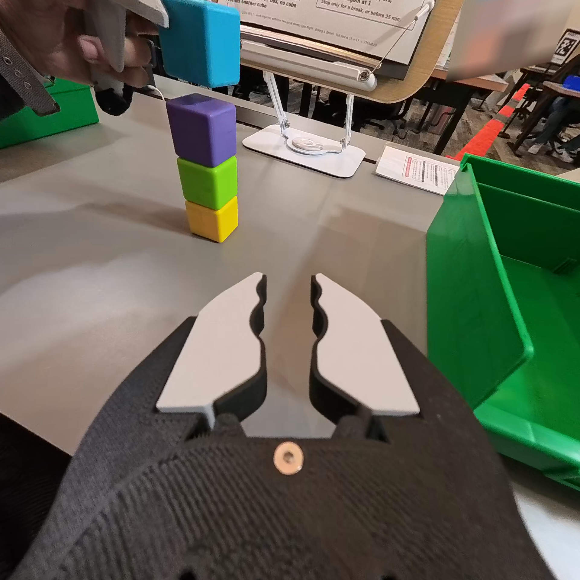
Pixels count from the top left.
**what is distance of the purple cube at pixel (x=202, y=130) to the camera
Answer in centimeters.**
19.6

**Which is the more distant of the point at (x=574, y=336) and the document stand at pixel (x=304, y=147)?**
document stand at pixel (x=304, y=147)

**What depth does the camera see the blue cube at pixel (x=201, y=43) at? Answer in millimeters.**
157

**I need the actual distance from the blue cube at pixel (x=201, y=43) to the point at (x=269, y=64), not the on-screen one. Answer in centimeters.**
26.4

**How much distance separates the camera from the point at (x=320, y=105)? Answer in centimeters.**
204.8

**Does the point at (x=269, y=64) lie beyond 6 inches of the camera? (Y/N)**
Y

